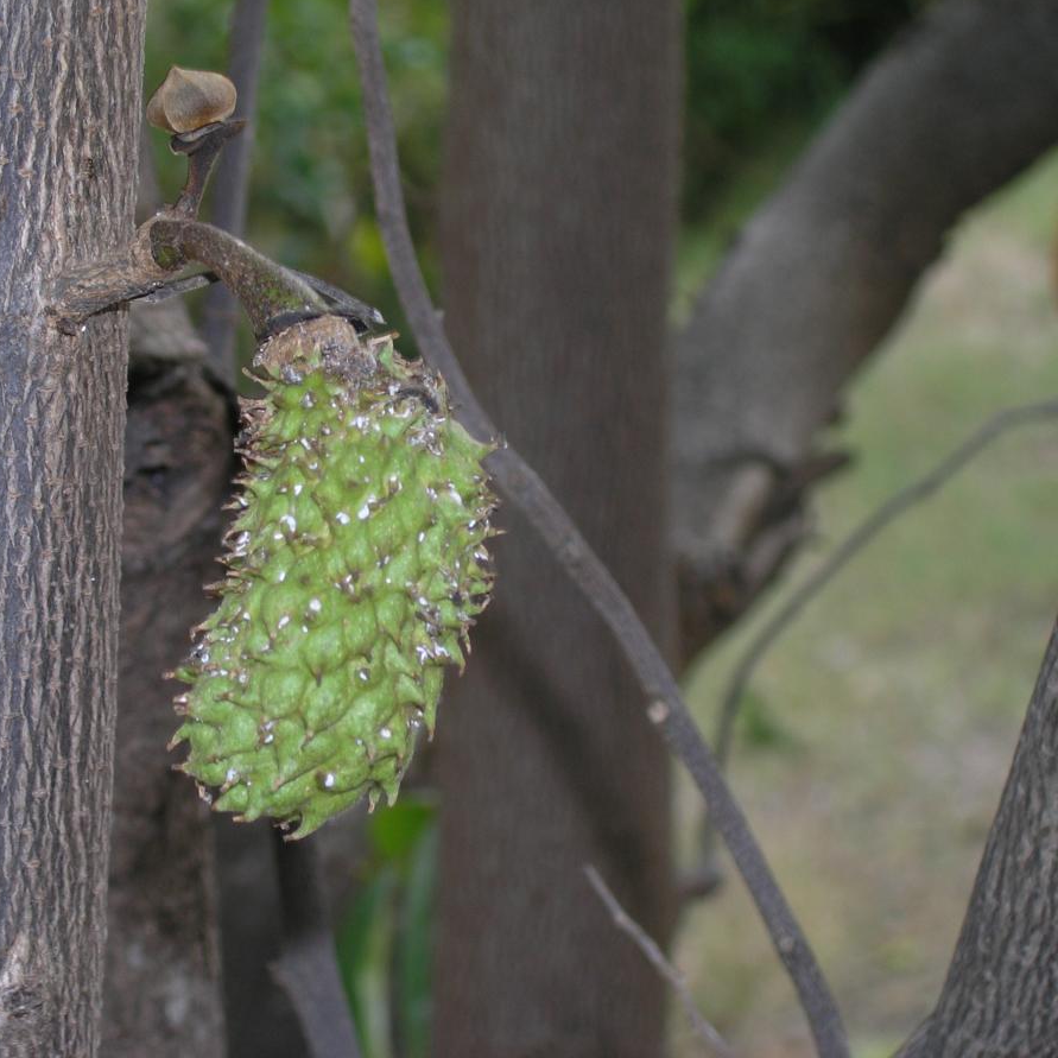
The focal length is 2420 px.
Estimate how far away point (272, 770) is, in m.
0.600
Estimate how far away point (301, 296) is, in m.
0.562
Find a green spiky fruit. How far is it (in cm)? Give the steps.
Pixel: (336, 583)
Endpoints: (291, 834), (386, 341)
Size in the image = √((386 - 291)² + (834 - 341)²) = 502 px
True size ≈ 12.3 cm
Distance from the camera = focal length × true size / size in the image = 2420 × 12.3 / 502 = 59.3 cm
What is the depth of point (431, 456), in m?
0.598
